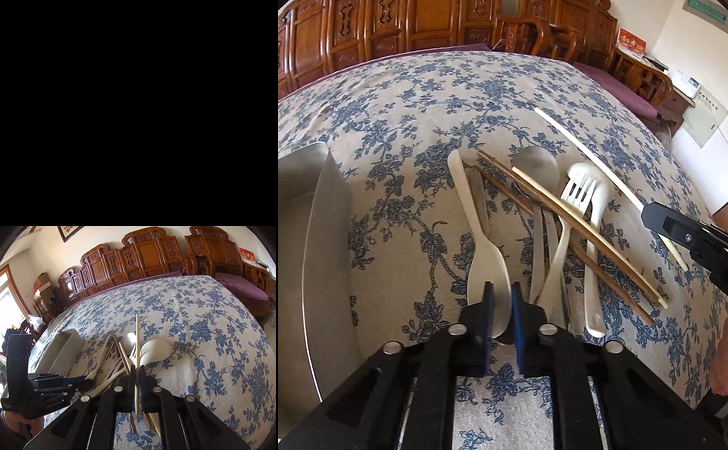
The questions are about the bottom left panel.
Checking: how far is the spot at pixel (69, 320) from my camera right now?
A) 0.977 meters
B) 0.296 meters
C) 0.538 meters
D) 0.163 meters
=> C) 0.538 meters
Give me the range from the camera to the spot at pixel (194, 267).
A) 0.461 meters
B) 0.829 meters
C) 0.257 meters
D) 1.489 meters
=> A) 0.461 meters
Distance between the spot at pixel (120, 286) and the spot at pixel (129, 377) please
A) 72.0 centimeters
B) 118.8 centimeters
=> B) 118.8 centimeters
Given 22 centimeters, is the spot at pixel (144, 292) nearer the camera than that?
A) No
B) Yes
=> A) No
